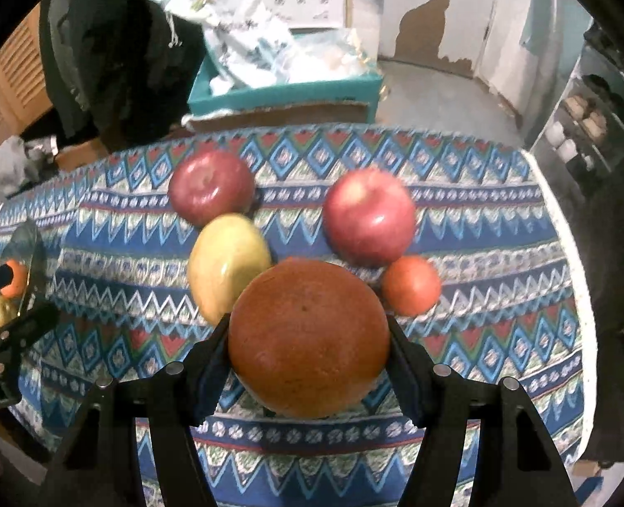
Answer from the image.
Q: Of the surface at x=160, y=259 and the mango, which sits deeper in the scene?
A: The surface at x=160, y=259.
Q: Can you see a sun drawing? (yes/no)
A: No.
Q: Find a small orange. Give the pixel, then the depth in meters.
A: x=411, y=284, 0.16 meters
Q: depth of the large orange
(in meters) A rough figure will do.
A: 0.08 meters.
